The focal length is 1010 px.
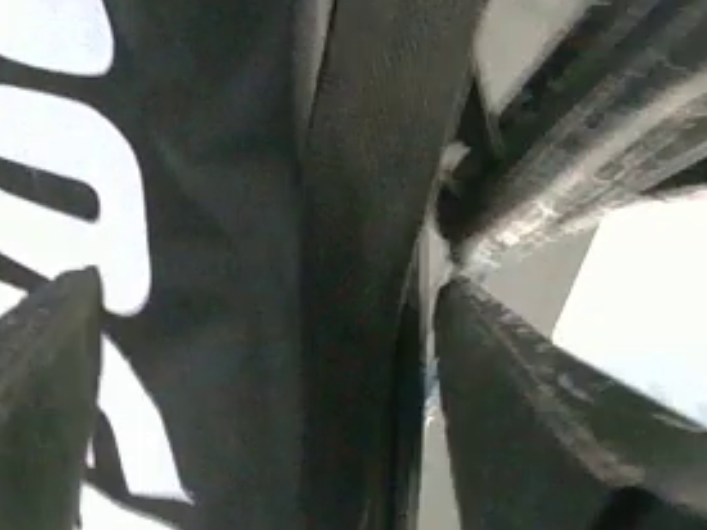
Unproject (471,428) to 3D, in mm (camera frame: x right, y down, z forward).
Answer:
(14, 20, 128)

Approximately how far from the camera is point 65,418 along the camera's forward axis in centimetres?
12.6

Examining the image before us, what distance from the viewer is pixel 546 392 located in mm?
101

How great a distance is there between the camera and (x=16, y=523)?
4.11 inches

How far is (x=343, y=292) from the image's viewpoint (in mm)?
144

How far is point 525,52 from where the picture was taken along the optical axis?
401 mm

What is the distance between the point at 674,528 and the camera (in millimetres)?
65

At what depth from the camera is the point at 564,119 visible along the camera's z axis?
13.7 cm

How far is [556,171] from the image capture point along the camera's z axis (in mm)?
138

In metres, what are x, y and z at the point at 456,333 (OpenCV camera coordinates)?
(0.013, 0.009, 0.136)

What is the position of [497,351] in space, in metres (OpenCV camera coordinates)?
(0.016, 0.009, 0.114)

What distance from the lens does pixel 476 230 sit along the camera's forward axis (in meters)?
0.146
